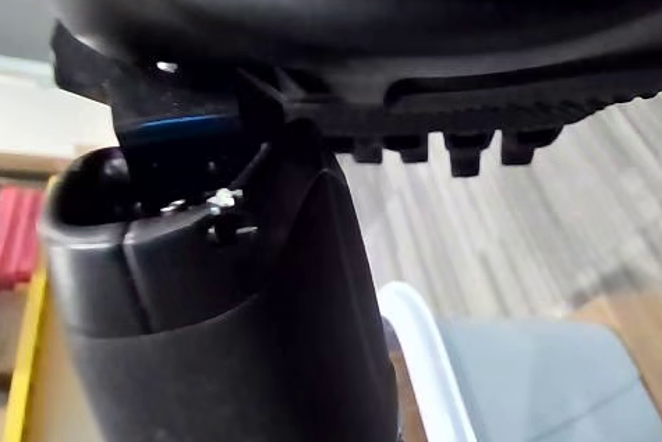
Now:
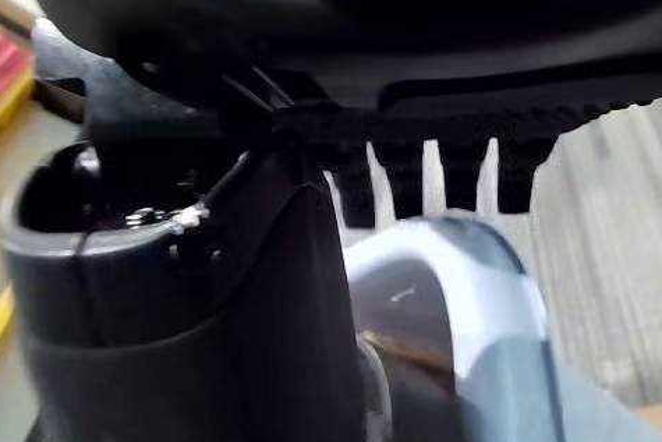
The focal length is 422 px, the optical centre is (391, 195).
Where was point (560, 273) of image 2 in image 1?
[532, 218]
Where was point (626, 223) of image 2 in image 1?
[563, 167]
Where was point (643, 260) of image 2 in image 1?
[580, 191]
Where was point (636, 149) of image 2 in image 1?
hidden
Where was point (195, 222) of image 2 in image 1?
moved
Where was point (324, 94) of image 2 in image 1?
on the gripper
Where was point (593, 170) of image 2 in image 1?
hidden
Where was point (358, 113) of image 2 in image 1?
on the gripper
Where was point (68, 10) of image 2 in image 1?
on the gripper
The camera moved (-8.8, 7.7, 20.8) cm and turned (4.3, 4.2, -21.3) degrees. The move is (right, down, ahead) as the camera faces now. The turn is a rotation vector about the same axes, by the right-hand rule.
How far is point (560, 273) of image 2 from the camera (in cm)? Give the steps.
In image 1: (532, 218)
Lens distortion: small
Corrected for the turn = (532, 218) rotated by (-4.3, -4.2, 21.3) degrees = (477, 292)
Disparity in x = 477 − 560 = -83 px
Pixels from centre = 477 − 391 = 86 px
Depth = (focal length × move right − pixels from centre × move ahead) / disparity = (422 × (-8.8) − 86 × 20.8) / (-83) = (-3713.6 − 1788.8) / (-83) = -5502.4 / (-83) = 66.3 cm
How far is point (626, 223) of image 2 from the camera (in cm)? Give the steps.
In image 1: (563, 167)
Lens distortion: small
Corrected for the turn = (563, 167) rotated by (-4.3, -4.2, 21.3) degrees = (522, 256)
Disparity in x = 522 − 626 = -104 px
Pixels from centre = 522 − 391 = 131 px
Depth = (focal length × move right − pixels from centre × move ahead) / disparity = (422 × (-8.8) − 131 × 20.8) / (-104) = (-3713.6 − 2724.8) / (-104) = -6438.4 / (-104) = 61.9 cm
